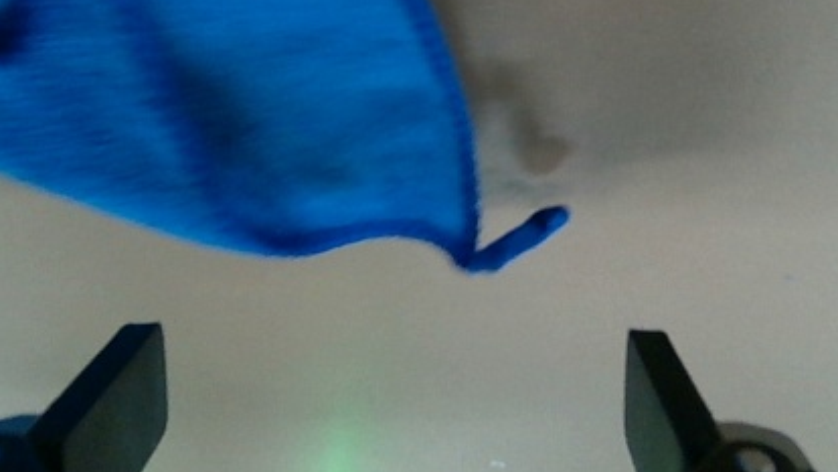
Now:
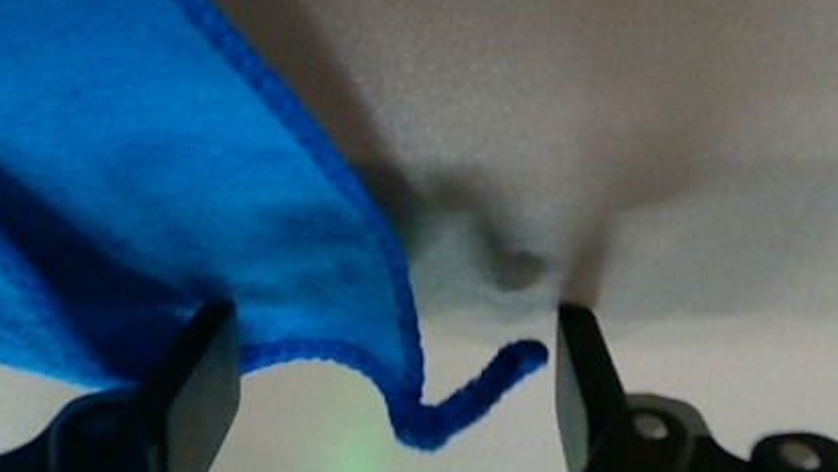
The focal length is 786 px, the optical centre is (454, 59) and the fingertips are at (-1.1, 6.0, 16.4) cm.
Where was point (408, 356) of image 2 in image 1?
[467, 214]
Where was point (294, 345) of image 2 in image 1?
[365, 226]
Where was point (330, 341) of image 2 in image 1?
[395, 220]
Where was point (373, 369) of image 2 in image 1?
[433, 235]
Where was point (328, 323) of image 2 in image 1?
[396, 203]
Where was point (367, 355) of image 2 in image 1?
[427, 225]
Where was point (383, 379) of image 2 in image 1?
[443, 239]
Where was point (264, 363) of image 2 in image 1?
[339, 243]
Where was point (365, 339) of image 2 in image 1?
[425, 213]
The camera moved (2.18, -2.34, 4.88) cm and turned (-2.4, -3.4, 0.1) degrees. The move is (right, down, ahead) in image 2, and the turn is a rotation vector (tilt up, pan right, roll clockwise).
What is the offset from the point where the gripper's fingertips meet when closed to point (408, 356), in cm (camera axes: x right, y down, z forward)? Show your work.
Same point in image 1: (467, 214)
Lens distortion: small
Without the rotation = (467, 214) rotated by (2.4, 3.4, -0.1) degrees = (514, 180)
Shift in y = 180 − 356 = -176 px
Pixels from centre = 180 − 59 = 121 px
Depth = (focal length × move down − pixels from centre × move ahead) ÷ shift = (786 × (-2.34) − 121 × 4.88) ÷ (-176) = (-1839.24 − 590.48) ÷ (-176) = -2429.72 ÷ (-176) = 13.8 cm
Right of the camera = (x − centre x) × depth ÷ focal length = (408 − 454) × 13.8 ÷ 786 = -0.8 cm
Down from the camera = (y − centre y) × depth ÷ focal length = (356 − 59) × 13.8 ÷ 786 = 5.2 cm
From the fingertips = (right, down, depth) − fingertips = (-0.8, 5.2, 13.8) − (-1.1, 6.0, 16.4) = (0.3, -0.8, -2.6) cm
Between the fingers? maybe
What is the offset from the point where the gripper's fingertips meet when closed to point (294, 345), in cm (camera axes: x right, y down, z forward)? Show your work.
Same point in image 1: (365, 226)
Lens distortion: small
Without the rotation = (365, 226) rotated by (2.4, 3.4, -0.1) degrees = (413, 191)
Shift in y = 191 − 345 = -154 px
Pixels from centre = 191 − 59 = 132 px
Depth = (focal length × move down − pixels from centre × move ahead) ÷ shift = (786 × (-2.34) − 132 × 4.88) ÷ (-154) = (-1839.24 − 644.16) ÷ (-154) = -2483.4 ÷ (-154) = 16.1 cm
Right of the camera = (x − centre x) × depth ÷ focal length = (294 − 454) × 16.1 ÷ 786 = -3.3 cm
Down from the camera = (y − centre y) × depth ÷ focal length = (345 − 59) × 16.1 ÷ 786 = 5.9 cm
From the fingertips = (right, down, depth) − fingertips = (-3.3, 5.9, 16.1) − (-1.1, 6.0, 16.4) = (-2.2, -0.1, -0.3) cm
Between the fingers? maybe
